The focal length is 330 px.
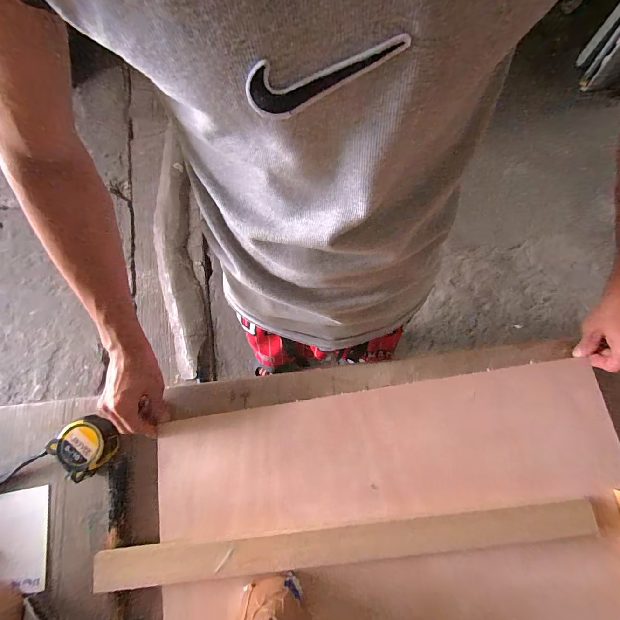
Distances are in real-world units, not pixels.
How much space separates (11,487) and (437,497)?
0.546m

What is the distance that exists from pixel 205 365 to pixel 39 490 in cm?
84.3

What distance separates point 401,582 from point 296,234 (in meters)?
0.421

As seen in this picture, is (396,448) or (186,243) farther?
(186,243)

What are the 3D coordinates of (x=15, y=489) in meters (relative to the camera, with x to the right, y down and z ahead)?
(-0.383, 0.233, 0.423)

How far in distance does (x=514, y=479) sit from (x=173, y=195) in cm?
155.5

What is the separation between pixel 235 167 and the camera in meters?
0.259

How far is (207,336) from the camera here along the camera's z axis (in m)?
1.324

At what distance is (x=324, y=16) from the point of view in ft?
0.466

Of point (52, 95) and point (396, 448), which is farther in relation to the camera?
point (396, 448)

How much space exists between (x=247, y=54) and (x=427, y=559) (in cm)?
51.4

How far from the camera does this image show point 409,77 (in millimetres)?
162

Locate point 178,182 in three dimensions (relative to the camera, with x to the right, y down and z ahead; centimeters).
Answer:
(-59.9, -58.2, 148.8)

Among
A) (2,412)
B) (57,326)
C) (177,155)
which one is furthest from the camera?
(177,155)

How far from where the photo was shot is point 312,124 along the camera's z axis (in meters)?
0.188

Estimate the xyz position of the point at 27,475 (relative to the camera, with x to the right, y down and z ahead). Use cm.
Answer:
(-38.0, 22.3, 43.8)

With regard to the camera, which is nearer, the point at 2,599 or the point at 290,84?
the point at 290,84

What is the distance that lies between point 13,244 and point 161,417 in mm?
1612

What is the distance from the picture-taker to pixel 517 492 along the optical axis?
0.407 metres

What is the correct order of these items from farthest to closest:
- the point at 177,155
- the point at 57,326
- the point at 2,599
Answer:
1. the point at 177,155
2. the point at 57,326
3. the point at 2,599

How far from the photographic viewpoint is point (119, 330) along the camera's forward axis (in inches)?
15.82

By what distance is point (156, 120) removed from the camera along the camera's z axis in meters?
1.570

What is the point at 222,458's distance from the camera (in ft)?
1.431
